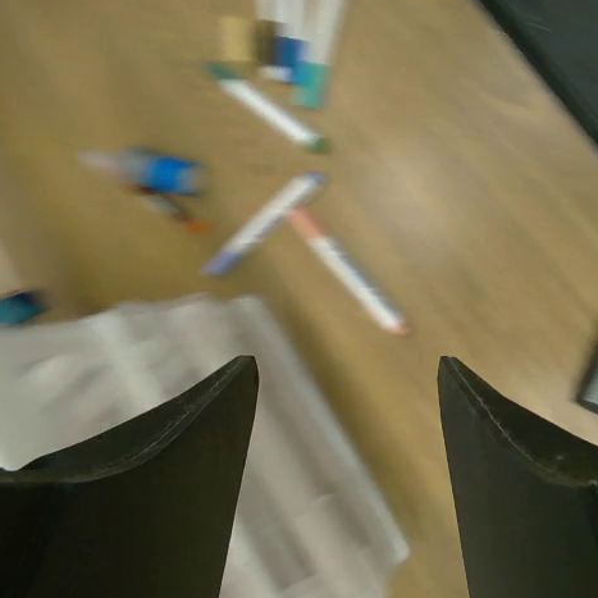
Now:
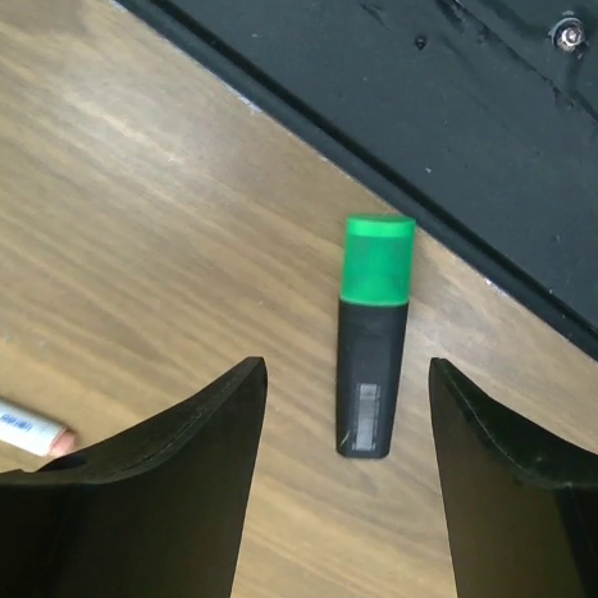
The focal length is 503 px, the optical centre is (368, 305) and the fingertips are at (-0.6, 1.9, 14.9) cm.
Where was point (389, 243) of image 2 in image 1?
out of view
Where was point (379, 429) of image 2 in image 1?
out of view
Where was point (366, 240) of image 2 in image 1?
out of view
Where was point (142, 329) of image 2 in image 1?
[479, 276]
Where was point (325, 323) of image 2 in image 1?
out of view
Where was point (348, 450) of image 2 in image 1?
[584, 399]
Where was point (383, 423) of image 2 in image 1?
out of view
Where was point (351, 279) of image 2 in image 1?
out of view
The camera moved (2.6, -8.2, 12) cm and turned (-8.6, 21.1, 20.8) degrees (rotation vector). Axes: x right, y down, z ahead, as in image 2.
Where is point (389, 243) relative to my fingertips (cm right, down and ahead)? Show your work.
Match in image 1: out of view, so can't triangulate
Depth ≈ 18.3 cm
Right of the camera = (x - centre x) · depth / focal length = (389 - 368) · 18.3 / 503 = 0.8 cm
Down from the camera = (y - centre y) · depth / focal length = (243 - 305) · 18.3 / 503 = -2.3 cm
From the fingertips = (right, down, depth) - fingertips = (0.8, -2.3, 18.3) - (-0.6, 1.9, 14.9) = (1.4, -4.2, 3.4) cm
Would closing now pinch that exact spot? no
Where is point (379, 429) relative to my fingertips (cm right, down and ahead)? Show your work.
Match in image 1: out of view, so can't triangulate
Depth ≈ 21.2 cm
Right of the camera = (x - centre x) · depth / focal length = (379 - 368) · 21.2 / 503 = 0.5 cm
Down from the camera = (y - centre y) · depth / focal length = (429 - 305) · 21.2 / 503 = 5.2 cm
From the fingertips = (right, down, depth) - fingertips = (0.5, 5.2, 21.2) - (-0.6, 1.9, 14.9) = (1.1, 3.3, 6.3) cm
Would closing now pinch that exact spot? no
